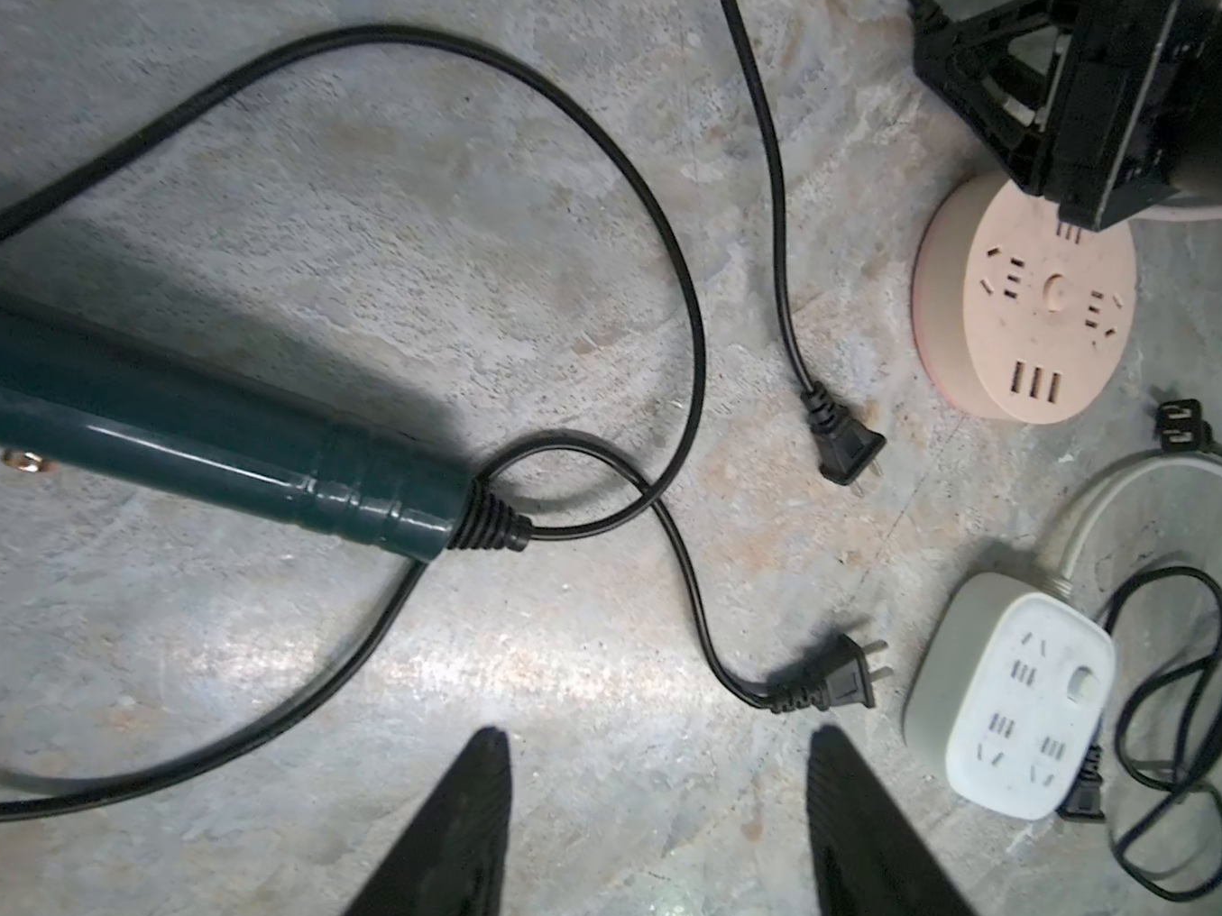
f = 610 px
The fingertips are 5 inches off the floor.
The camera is 9 inches above the floor.
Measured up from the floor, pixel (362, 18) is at 0 inches.
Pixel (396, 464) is 1 inch above the floor.
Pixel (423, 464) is 1 inch above the floor.
